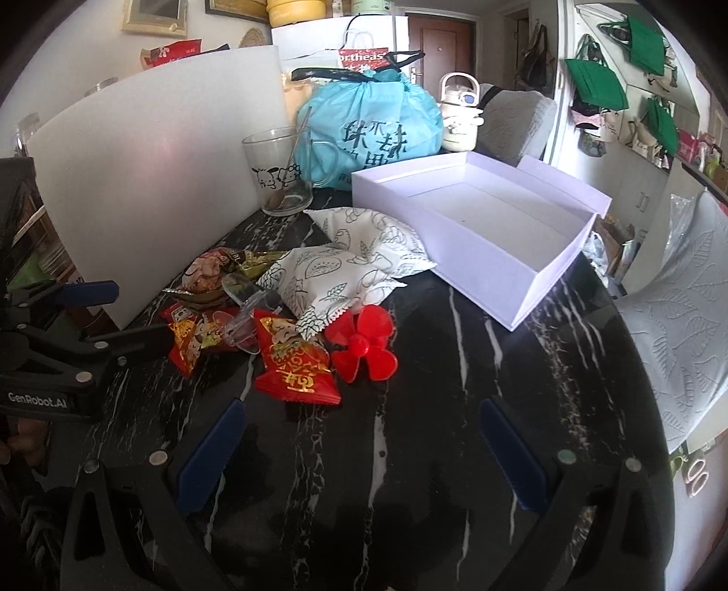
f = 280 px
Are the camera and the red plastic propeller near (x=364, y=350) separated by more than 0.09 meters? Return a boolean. True
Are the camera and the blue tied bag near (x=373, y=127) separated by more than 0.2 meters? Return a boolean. True
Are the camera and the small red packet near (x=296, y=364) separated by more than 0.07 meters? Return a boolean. True
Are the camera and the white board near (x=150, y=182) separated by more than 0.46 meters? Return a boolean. False
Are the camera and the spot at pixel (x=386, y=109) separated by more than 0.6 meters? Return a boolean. False
